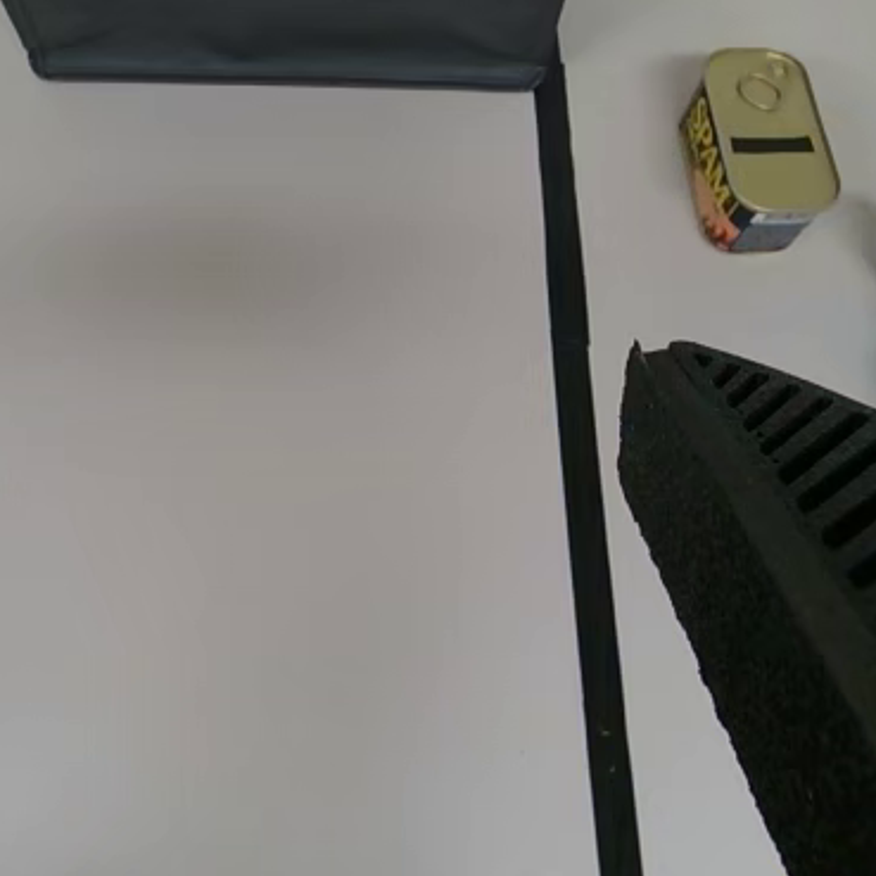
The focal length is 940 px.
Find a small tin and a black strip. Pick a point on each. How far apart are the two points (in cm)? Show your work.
Small tin: pixel (751, 129), depth ≈ 47.4 cm
Black strip: pixel (613, 794), depth ≈ 38.8 cm
Offset across the image ≈ 30.9 cm
Depth offset = 47.4 − 38.8 = 8.6 cm
Distance = √(offset across the image² + depth offset²) = √(30.9² + 8.6²) = 32.1 cm
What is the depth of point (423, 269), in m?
0.491
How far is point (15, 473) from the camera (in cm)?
44.2
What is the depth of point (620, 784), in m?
0.389
